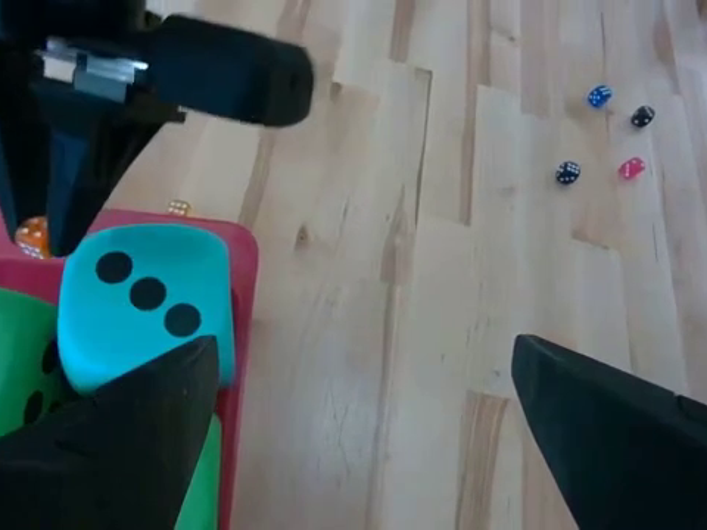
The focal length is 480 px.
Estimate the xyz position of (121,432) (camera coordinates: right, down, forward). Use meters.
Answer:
(-0.032, 0.023, 0.064)

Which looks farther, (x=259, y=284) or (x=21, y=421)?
(x=259, y=284)

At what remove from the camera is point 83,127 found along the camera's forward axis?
0.534 ft

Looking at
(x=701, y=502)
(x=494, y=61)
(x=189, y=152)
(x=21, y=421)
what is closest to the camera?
(x=701, y=502)

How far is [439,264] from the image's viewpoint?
362 millimetres

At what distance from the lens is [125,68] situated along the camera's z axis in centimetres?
15.6

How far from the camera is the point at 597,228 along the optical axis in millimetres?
410

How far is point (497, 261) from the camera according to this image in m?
0.374

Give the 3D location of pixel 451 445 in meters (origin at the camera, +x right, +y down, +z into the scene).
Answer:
(0.063, 0.116, 0.309)

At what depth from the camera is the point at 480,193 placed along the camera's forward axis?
398 millimetres

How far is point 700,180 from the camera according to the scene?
0.462m

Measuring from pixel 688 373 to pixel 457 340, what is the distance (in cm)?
18.5

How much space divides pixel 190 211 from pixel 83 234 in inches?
5.51

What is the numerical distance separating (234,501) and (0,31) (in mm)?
249

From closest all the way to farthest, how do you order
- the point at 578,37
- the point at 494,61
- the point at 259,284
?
the point at 259,284
the point at 494,61
the point at 578,37

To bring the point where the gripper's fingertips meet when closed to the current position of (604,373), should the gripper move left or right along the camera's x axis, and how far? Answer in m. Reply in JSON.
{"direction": "right", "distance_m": 0.040}

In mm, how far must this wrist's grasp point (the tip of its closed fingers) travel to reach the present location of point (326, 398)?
205

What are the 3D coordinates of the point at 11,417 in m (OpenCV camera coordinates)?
(-0.149, 0.066, 0.196)

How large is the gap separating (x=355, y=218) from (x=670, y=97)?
37.8cm

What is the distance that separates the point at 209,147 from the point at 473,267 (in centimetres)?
22.0

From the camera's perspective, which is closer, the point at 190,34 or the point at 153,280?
the point at 190,34

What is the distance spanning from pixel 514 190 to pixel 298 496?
0.954ft

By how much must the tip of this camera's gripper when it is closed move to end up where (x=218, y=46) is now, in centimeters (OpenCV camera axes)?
(-4.4, -8.5, 3.0)

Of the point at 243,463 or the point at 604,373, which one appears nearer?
the point at 604,373

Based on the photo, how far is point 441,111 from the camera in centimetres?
42.6

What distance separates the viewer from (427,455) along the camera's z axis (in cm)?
30.3

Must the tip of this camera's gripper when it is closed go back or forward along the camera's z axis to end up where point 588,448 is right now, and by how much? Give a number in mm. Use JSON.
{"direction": "back", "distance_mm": 26}
